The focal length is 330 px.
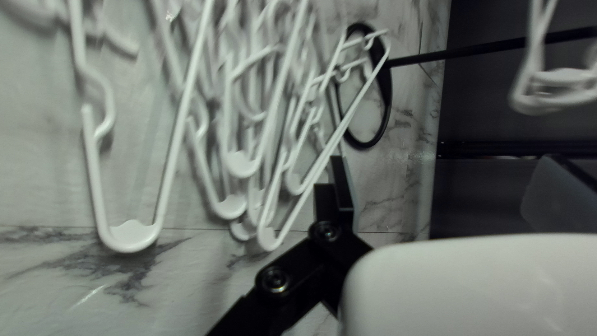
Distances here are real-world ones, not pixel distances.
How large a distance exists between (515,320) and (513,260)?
0.016 meters

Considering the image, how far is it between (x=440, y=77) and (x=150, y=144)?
2.534 feet

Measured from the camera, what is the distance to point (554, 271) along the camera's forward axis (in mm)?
68

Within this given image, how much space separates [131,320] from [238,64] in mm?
168

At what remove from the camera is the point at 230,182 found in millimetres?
233

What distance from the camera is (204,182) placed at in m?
0.215

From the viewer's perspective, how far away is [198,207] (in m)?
0.215

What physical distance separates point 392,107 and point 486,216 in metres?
0.385

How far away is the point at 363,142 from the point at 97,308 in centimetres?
36.4

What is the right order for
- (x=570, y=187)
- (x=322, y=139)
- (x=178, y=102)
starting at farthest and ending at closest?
1. (x=322, y=139)
2. (x=178, y=102)
3. (x=570, y=187)

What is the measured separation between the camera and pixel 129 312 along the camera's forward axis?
183 millimetres

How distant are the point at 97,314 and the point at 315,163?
0.737 feet

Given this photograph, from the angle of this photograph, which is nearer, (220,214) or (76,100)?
(76,100)

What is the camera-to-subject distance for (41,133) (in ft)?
0.439

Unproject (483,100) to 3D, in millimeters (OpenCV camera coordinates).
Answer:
(432, -166, 774)

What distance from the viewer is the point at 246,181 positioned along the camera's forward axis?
0.803 ft

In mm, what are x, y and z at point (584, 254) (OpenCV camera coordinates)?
(62, 18, 72)

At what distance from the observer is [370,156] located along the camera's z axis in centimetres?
49.2

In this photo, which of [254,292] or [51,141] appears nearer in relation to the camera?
[254,292]

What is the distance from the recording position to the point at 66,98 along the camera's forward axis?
0.456ft

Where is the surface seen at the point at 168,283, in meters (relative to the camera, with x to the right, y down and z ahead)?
(-0.081, 0.069, 0.203)

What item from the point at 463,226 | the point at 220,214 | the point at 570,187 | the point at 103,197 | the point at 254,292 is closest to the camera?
the point at 254,292

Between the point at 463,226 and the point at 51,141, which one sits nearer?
the point at 51,141
